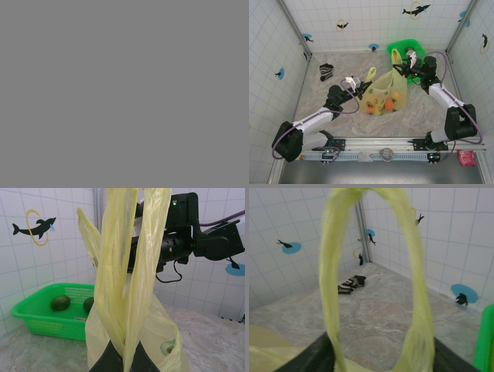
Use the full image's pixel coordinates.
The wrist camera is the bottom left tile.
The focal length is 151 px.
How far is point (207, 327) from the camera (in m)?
0.541
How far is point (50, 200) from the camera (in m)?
0.581
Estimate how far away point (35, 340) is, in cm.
47.0
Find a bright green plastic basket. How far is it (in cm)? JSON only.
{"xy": [46, 322], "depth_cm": 44.0}
